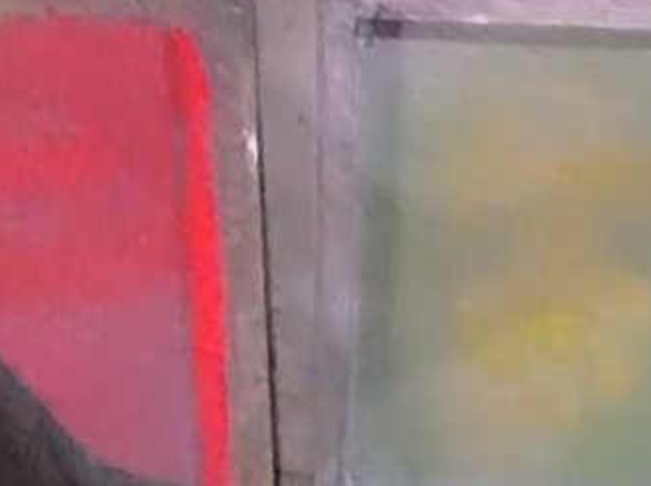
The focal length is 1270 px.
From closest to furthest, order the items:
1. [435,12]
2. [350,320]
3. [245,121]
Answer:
[435,12], [245,121], [350,320]

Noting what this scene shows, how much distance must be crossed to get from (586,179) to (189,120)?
34.9cm

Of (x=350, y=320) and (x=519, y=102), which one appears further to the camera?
(x=350, y=320)

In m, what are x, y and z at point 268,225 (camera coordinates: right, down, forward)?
(-0.051, -0.016, 1.160)

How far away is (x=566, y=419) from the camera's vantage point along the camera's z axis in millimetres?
1278

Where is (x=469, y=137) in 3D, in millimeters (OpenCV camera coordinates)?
(124, -91, 1090)

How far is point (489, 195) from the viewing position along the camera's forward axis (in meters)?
1.13

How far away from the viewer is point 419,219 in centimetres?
115.0

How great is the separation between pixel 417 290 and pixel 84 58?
369 millimetres

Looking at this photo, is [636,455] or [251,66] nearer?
[251,66]

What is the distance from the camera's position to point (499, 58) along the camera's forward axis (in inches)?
40.38

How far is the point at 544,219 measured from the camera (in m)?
1.14

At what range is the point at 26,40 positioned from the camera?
1076mm

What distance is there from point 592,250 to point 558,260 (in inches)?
1.27

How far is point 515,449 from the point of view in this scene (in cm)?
130.0

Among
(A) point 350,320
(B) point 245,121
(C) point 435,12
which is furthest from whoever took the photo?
(A) point 350,320

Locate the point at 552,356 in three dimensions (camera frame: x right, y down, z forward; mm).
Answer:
(223, 111, 1230)

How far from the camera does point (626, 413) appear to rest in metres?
1.27

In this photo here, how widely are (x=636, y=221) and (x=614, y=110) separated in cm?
12.4

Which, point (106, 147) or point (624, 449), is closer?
point (106, 147)

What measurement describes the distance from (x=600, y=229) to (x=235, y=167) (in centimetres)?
33.3

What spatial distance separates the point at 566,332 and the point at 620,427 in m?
0.14

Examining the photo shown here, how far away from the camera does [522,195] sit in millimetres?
1121
